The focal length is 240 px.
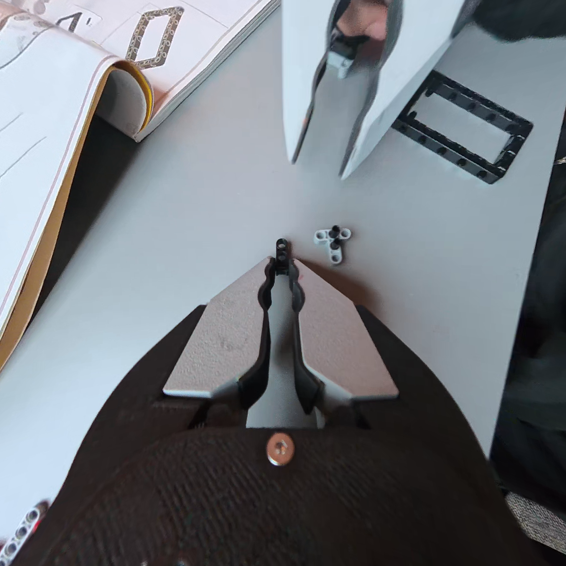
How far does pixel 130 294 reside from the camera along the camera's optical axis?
15.2cm

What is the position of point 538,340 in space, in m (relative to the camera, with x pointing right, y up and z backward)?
(0.153, -0.034, -0.142)

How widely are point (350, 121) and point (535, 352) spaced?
0.193 m

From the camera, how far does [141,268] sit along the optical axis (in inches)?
6.12

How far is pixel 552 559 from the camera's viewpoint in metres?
0.338

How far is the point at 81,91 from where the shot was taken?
0.432 ft

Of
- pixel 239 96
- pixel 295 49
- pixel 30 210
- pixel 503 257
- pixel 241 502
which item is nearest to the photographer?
pixel 241 502

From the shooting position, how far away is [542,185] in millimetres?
171

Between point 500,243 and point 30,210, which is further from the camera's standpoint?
point 500,243

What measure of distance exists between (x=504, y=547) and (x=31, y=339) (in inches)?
8.59

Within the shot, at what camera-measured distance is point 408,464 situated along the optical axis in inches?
1.87

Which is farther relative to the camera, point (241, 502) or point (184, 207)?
point (184, 207)

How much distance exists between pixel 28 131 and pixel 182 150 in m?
0.083

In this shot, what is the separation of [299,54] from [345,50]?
106 mm

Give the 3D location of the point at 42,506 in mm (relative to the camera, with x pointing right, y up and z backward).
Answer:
(-128, -119, -127)

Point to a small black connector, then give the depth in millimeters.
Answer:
(282, 254), 153 millimeters

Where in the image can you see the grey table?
(183, 245)

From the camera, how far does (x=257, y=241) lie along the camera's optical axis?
6.32 inches

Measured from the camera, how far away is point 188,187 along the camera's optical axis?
0.168 meters
